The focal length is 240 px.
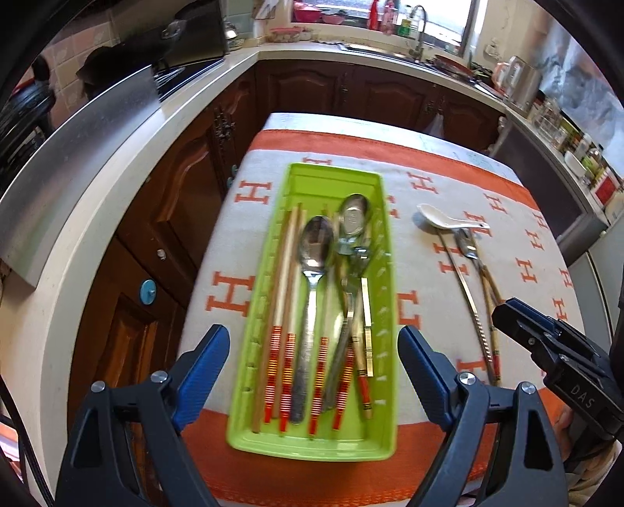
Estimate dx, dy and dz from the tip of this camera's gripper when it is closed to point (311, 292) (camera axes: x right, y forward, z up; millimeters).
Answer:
(2, 101, 7)

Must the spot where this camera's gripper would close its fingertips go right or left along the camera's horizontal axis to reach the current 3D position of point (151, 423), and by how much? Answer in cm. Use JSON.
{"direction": "left", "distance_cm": 4.7}

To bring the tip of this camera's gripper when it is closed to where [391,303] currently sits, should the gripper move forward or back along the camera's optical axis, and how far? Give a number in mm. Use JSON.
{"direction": "forward", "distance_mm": 62}

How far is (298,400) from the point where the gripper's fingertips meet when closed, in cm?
9.4

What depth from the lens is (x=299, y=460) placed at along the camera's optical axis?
15.5 centimetres

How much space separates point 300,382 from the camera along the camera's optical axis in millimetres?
187

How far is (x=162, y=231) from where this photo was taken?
334 mm

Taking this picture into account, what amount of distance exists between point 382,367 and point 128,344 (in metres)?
0.313

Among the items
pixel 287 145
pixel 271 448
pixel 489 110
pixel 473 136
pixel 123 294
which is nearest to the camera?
pixel 271 448

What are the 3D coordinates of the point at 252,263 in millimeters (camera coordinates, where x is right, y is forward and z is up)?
(-62, 253, 1)

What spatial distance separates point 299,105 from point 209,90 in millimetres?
558

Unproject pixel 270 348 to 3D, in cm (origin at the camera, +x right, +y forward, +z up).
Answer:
(-3.6, 20.1, -7.5)

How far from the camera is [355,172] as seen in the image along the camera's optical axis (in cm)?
27.7

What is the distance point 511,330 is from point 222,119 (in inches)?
26.07

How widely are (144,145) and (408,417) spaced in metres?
0.421

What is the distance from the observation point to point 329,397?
0.180m

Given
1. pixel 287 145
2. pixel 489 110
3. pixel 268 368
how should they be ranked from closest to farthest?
pixel 268 368 → pixel 287 145 → pixel 489 110

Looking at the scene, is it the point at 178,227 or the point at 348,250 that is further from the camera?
the point at 178,227

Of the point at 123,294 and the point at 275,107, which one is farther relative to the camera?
the point at 275,107

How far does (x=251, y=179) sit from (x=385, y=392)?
310 mm

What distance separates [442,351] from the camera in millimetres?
212

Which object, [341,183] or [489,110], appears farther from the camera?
[489,110]

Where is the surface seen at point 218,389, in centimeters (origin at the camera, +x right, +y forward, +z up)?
(-8.3, 18.4, -11.3)

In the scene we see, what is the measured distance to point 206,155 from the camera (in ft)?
1.495

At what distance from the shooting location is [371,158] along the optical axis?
372mm

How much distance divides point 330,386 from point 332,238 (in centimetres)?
14.3

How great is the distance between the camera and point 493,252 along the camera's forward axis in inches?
11.31
